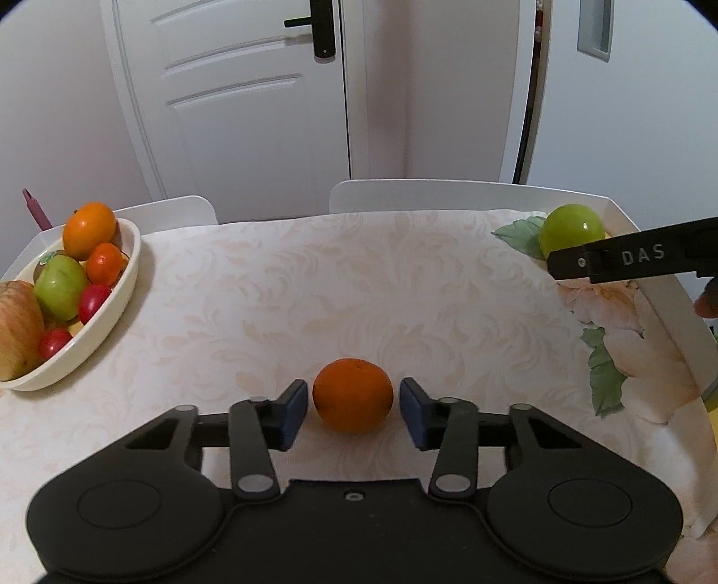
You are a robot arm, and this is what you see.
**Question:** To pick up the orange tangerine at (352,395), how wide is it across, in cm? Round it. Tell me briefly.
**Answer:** In reality, the orange tangerine at (352,395) is 3 cm wide.

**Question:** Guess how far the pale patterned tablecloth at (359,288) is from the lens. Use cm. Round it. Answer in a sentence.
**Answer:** The pale patterned tablecloth at (359,288) appears at a camera distance of 22 cm.

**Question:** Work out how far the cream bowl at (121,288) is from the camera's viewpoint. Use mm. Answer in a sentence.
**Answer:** From where the picture was taken, the cream bowl at (121,288) is about 190 mm away.

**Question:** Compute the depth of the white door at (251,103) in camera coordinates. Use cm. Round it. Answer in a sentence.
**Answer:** The white door at (251,103) lies at roughly 90 cm from the camera.

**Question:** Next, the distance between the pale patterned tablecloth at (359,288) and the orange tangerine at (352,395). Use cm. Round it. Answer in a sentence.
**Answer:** The distance separating the pale patterned tablecloth at (359,288) and the orange tangerine at (352,395) is roughly 10 cm.

